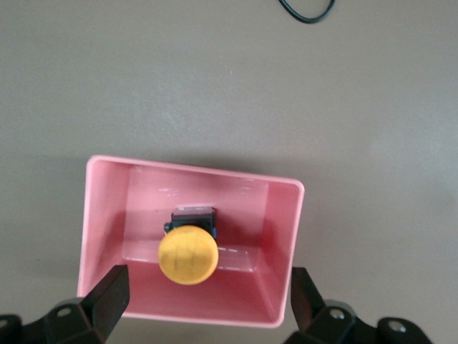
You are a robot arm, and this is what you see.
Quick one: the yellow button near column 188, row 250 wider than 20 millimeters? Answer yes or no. Yes
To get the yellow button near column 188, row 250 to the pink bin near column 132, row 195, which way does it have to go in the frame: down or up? Up
